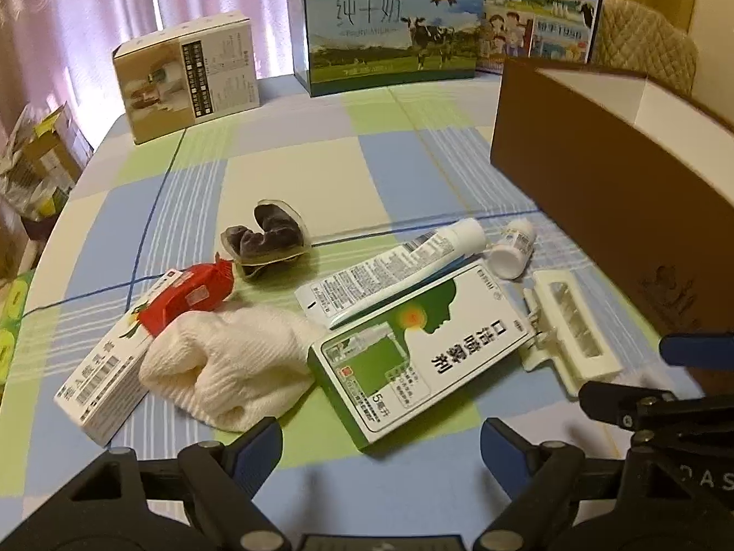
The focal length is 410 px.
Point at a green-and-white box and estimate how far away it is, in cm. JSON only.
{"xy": [422, 353], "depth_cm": 20.1}
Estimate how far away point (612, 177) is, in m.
0.249
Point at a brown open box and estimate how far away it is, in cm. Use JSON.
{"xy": [640, 194], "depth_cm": 23.0}
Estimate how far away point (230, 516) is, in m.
0.066
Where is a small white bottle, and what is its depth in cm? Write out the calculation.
Pixel: (512, 246)
Endpoints: (500, 237), (529, 262)
Span in the image = √((529 − 500)² + (262 − 237)²) = 38 px
Real span ≈ 2.7 cm
Distance = focal length × real span / span in the image = 410 × 2.7 / 38 = 29.1 cm
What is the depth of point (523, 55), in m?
0.548
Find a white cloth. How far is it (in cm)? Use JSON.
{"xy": [228, 365], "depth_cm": 18.2}
